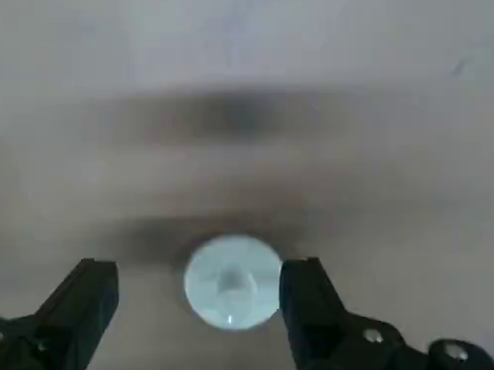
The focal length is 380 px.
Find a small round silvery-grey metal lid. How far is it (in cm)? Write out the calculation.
Position in the image: (233, 271)
Opposite edges: (229, 328), (235, 235)
Size in the image = √((235 - 229)² + (328 - 235)²) = 93 px
Real size ≈ 5.7 cm
Distance = focal length × real size / size in the image = 380 × 5.7 / 93 = 23.3 cm
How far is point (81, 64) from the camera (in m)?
0.210
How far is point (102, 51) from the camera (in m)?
0.209
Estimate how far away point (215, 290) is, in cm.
22.5
